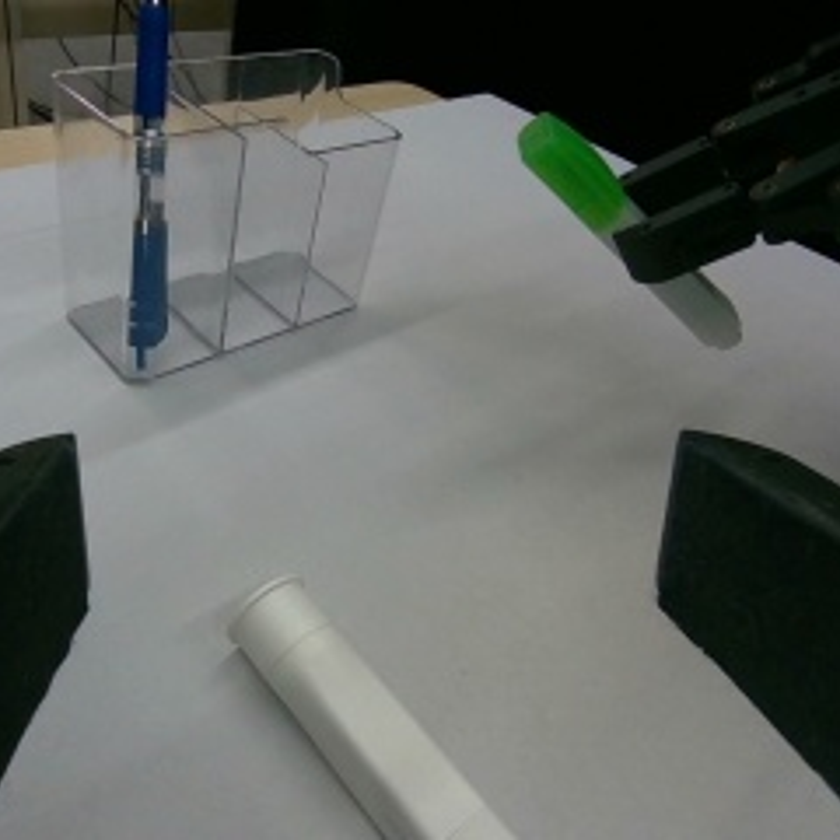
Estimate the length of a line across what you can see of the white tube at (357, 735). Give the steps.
Real size ≈ 2.2 cm
Opposite edges: (329, 759), (397, 703)
Apparent size = √((397 − 329)² + (759 − 703)²) = 88 px
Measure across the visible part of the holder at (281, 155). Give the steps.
Real size ≈ 12.9 cm
Opposite edges: (64, 227), (378, 203)
Apparent size = √((378 − 64)² + (227 − 203)²) = 315 px
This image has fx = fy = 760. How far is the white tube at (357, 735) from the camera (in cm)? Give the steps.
Distance from the camera = focal length × real size ÷ apparent size = 760 × 2.2 ÷ 88 = 19.0 cm
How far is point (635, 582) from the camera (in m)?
0.27
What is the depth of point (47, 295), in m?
0.34
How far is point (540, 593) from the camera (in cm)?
25.5
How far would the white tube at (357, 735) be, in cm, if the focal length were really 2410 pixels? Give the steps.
Distance from the camera = focal length × real size ÷ apparent size = 2410 × 2.2 ÷ 88 = 60.2 cm
